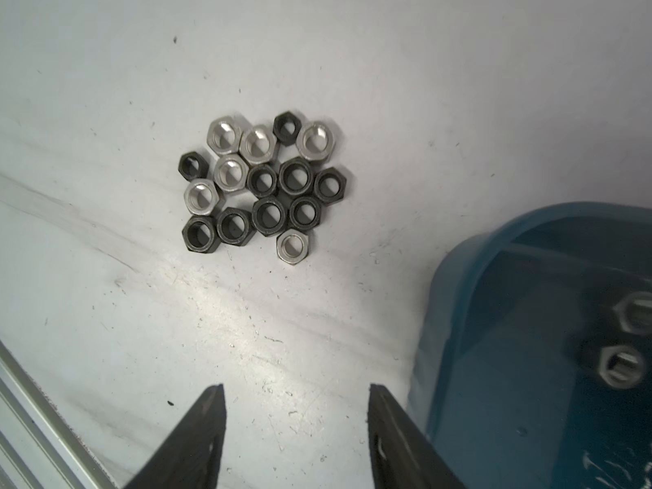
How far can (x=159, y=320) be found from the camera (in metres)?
0.188

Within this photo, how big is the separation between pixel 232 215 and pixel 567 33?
0.760 ft

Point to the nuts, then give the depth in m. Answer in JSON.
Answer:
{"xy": [264, 186], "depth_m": 0.185}

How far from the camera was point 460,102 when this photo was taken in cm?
18.2

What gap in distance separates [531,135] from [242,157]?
183 millimetres

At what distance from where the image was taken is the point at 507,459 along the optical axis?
0.179m

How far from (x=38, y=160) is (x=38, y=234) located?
0.053m

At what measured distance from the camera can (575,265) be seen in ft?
0.577

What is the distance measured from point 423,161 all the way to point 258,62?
127mm

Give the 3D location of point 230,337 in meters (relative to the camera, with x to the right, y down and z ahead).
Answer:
(-0.068, 0.061, 0.187)

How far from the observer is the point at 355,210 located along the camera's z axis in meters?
0.184

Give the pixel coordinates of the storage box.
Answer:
(449, 321)

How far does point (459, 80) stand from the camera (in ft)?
0.596

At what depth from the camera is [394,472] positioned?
3.05 inches

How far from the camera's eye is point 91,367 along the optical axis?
19.0 centimetres

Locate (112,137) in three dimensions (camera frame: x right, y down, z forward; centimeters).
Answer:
(-15.8, -7.4, 18.7)
